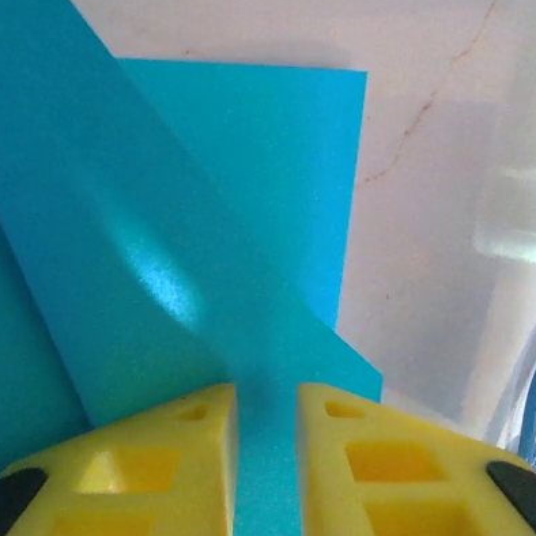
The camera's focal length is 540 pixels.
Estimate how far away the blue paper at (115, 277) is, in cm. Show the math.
Actual size ≈ 3.0 cm
Endpoints: (50, 331), (217, 195)
Apparent size = √((217 - 50)² + (331 - 195)²) = 215 px
Depth = focal length · actual size / apparent size = 540 · 3.0 / 215 = 7.5 cm
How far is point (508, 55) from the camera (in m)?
0.174
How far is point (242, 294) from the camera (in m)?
0.089
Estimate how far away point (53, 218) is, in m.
0.065
